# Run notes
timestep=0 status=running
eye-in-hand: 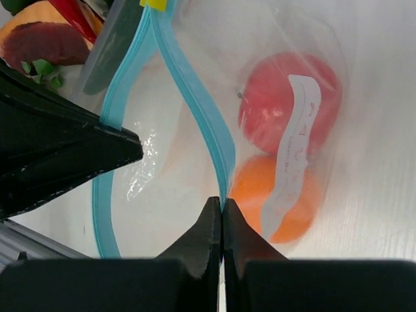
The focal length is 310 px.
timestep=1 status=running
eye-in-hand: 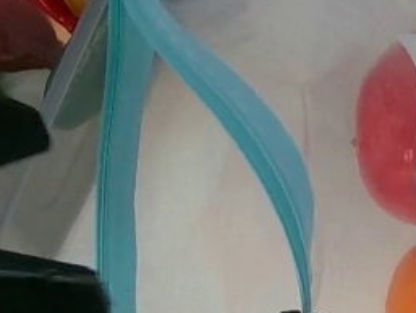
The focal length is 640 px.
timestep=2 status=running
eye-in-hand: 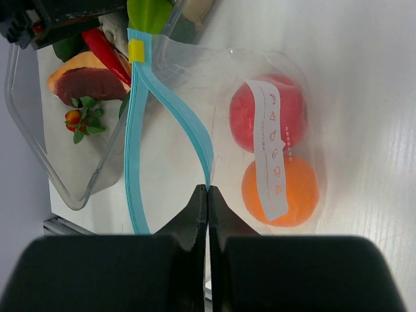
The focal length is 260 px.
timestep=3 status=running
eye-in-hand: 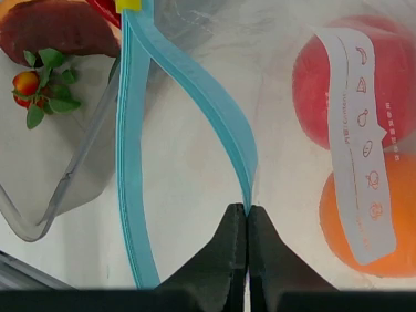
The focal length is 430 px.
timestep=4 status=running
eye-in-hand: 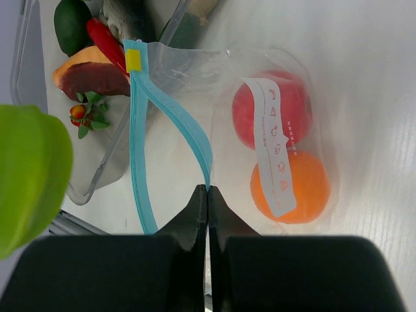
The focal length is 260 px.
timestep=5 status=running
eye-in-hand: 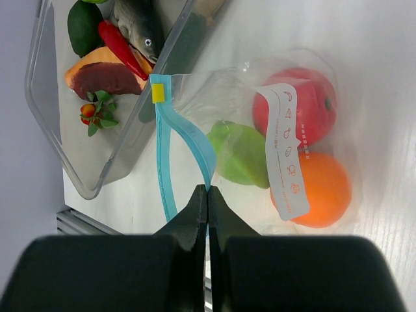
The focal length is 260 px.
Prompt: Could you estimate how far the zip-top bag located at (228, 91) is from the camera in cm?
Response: roughly 33.6 cm

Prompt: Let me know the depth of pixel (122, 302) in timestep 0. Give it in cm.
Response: roughly 3.2 cm

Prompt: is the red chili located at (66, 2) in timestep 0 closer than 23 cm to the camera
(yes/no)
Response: no

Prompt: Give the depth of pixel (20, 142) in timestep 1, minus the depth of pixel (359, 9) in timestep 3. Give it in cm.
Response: -8.3 cm

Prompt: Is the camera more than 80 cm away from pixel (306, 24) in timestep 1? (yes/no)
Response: no

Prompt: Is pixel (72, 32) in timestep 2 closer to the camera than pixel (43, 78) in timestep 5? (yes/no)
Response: yes

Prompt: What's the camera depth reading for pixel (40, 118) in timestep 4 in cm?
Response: roughly 14.2 cm

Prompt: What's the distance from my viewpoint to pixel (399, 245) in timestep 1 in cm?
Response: roughly 30.5 cm

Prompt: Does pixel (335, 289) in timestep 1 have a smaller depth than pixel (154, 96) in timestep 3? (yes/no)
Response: yes

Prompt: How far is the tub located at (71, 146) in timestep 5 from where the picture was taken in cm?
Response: roughly 59.8 cm

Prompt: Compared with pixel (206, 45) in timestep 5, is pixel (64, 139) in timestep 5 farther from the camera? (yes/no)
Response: yes

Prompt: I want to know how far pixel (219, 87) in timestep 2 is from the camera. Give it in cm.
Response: roughly 33.1 cm

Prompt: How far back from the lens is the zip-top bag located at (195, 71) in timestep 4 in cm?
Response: roughly 33.9 cm

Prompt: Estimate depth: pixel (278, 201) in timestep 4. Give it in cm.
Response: roughly 23.1 cm

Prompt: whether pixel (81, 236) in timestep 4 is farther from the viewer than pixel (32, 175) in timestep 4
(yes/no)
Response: no

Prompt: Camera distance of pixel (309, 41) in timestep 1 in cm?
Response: roughly 33.7 cm

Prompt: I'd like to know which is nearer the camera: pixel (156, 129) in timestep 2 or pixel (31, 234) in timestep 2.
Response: pixel (156, 129) in timestep 2

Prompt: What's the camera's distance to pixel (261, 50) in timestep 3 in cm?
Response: roughly 33.8 cm

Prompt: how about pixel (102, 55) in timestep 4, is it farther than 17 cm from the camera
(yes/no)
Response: yes

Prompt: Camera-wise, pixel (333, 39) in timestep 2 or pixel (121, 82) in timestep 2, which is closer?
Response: pixel (333, 39) in timestep 2

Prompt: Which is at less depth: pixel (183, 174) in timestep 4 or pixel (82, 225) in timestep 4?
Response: pixel (183, 174) in timestep 4

